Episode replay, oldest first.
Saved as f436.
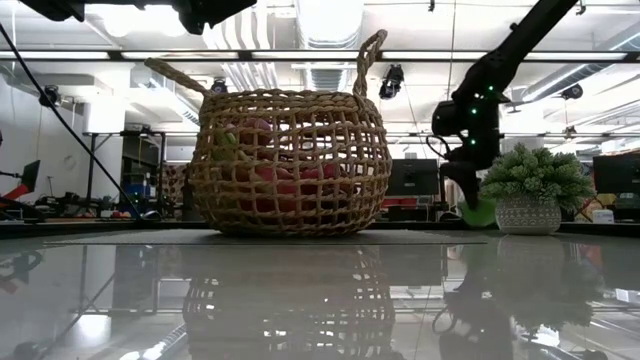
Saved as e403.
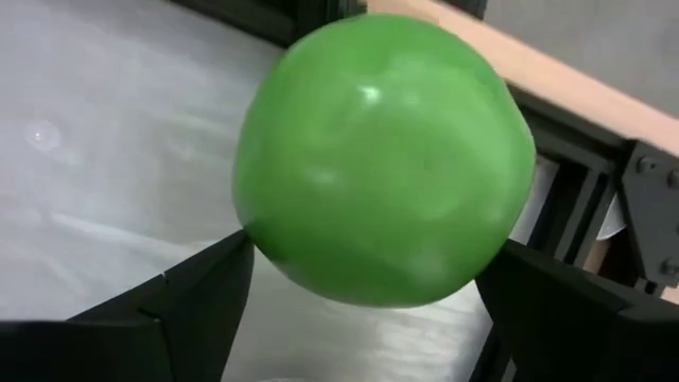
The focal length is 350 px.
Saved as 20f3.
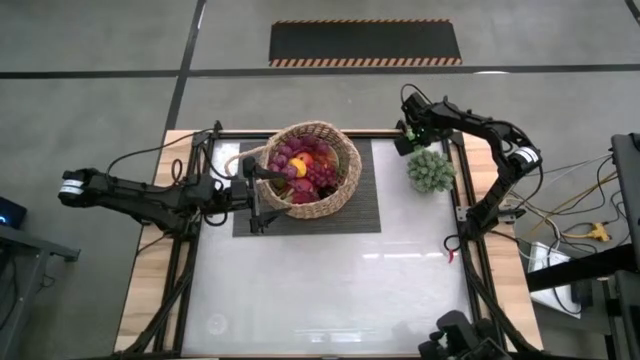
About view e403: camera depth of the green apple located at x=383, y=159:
73 millimeters
